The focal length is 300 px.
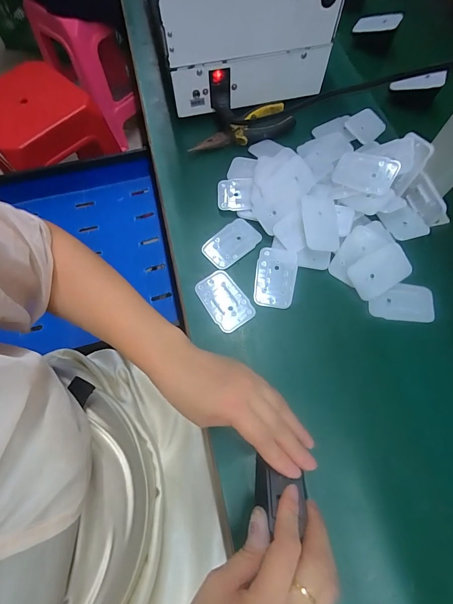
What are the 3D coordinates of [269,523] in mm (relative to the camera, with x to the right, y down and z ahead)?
(33, 171, 231)

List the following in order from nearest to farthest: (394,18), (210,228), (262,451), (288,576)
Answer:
(288,576) < (262,451) < (210,228) < (394,18)

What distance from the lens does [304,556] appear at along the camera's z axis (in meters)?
0.201

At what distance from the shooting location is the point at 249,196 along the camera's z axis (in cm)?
37.6

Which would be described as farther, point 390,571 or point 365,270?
point 365,270

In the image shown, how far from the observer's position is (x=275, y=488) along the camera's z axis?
0.246 meters

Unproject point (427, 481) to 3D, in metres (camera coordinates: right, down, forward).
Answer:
(0.186, 0.166, 0.276)

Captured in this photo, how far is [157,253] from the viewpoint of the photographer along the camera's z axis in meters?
0.677

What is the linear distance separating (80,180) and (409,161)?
68.4 cm

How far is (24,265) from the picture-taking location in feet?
0.790

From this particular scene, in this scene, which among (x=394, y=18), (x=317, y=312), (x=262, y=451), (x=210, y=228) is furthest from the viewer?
(x=394, y=18)

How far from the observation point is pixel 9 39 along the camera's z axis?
5.520ft

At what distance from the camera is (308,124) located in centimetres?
43.2

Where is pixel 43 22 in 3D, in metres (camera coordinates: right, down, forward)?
(-0.649, -0.987, 1.056)

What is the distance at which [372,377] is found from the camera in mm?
314

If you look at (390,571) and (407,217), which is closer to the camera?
(390,571)

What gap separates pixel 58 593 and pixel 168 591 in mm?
221

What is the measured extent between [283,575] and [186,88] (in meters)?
0.499

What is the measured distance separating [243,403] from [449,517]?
0.699 ft

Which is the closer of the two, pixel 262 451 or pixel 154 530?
pixel 262 451

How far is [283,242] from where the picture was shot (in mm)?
351

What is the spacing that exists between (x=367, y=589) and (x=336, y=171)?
419 mm

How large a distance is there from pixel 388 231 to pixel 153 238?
1.642ft
